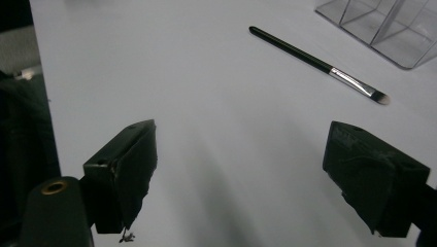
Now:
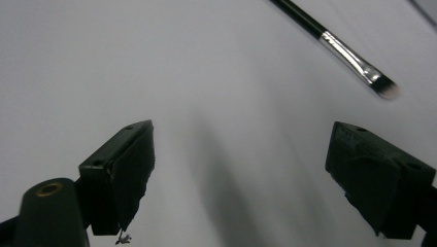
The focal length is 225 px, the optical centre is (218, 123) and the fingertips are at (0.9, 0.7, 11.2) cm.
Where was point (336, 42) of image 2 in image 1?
[342, 74]
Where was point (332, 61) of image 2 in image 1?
[341, 85]
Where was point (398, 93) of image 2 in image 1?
[390, 100]
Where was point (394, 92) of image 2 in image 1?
[387, 99]
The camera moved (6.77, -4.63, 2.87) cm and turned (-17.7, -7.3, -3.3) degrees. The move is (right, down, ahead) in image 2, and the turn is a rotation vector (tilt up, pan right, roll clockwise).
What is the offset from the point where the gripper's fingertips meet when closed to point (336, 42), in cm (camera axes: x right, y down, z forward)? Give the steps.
Match in image 1: (342, 74)
Lens distortion: small
Corrected for the turn = (342, 74) rotated by (17.7, 7.3, 3.3) degrees = (408, -5)
Disparity in x = 408 - 336 = 72 px
Pixels from centre = 408 - 218 = 190 px
Depth = (focal length · move right - pixels from centre · move ahead) / disparity = (225 · 6.77 - 190 · 2.87) / 72 = (1523.25 - 545.3) / 72 = 977.95 / 72 = 13.6 cm
Right of the camera = (x - centre x) · depth / focal length = (336 - 218) · 13.6 / 225 = 7.1 cm
Down from the camera = (y - centre y) · depth / focal length = (42 - 123) · 13.6 / 225 = -4.9 cm
From the fingertips = (right, down, depth) - fingertips = (7.1, -4.9, 13.6) - (0.9, 0.7, 11.2) = (6.2, -5.6, 2.4) cm
Between the fingers? no
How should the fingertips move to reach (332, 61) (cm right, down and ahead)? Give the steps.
Match in image 1: (341, 85)
Lens distortion: small
Corrected for the turn = (341, 85) rotated by (17.7, 7.3, 3.3) degrees = (403, 9)
Disparity in x = 403 - 332 = 71 px
Pixels from centre = 403 - 218 = 185 px
Depth = (focal length · move right - pixels from centre · move ahead) / disparity = (225 · 6.77 - 185 · 2.87) / 71 = (1523.25 - 530.95) / 71 = 992.3 / 71 = 14.0 cm
Right of the camera = (x - centre x) · depth / focal length = (332 - 218) · 14.0 / 225 = 7.1 cm
Down from the camera = (y - centre y) · depth / focal length = (61 - 123) · 14.0 / 225 = -3.9 cm
From the fingertips = (right, down, depth) - fingertips = (7.1, -3.9, 14.0) - (0.9, 0.7, 11.2) = (6.2, -4.6, 2.8) cm
Between the fingers? no
